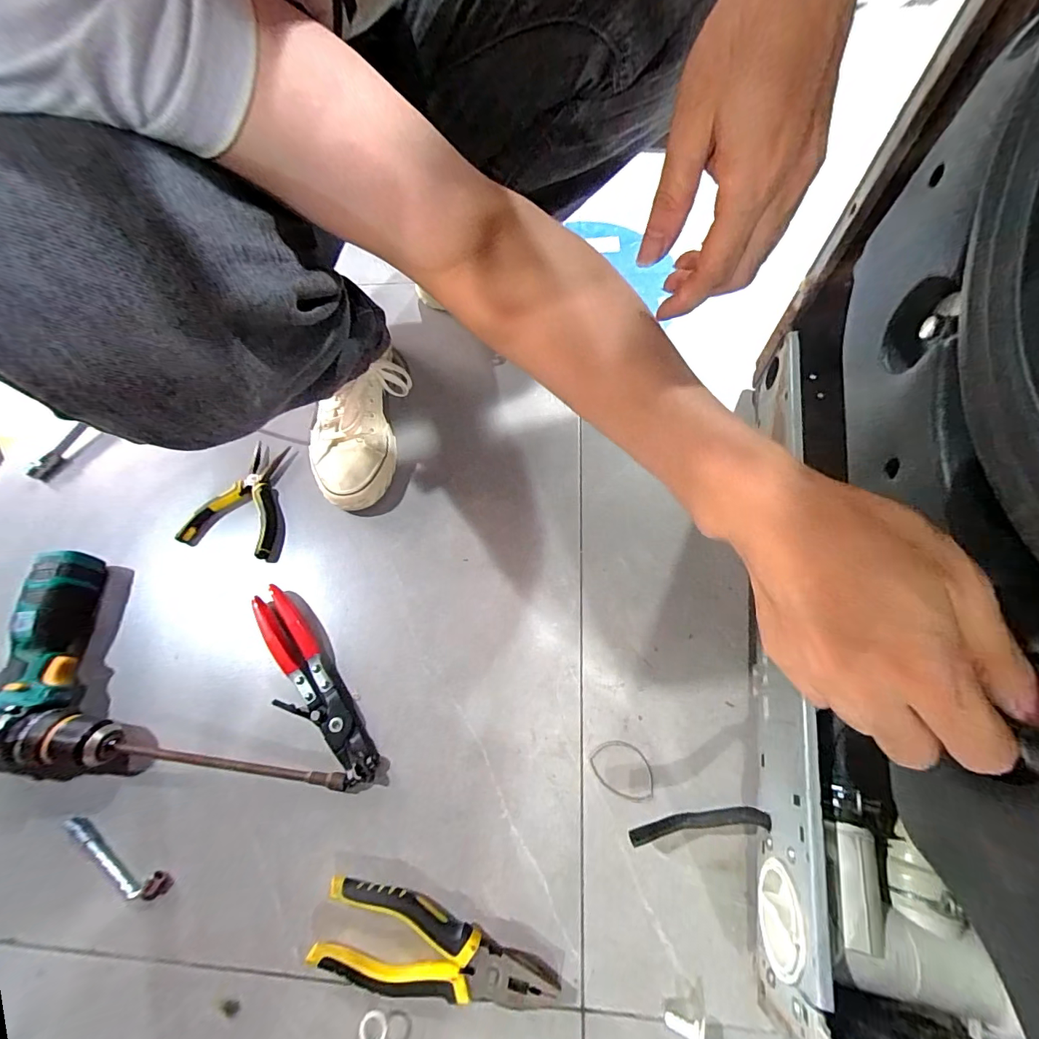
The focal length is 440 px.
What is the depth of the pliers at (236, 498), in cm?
51.4
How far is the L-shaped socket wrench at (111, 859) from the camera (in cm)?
35.5
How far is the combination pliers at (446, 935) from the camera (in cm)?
32.6
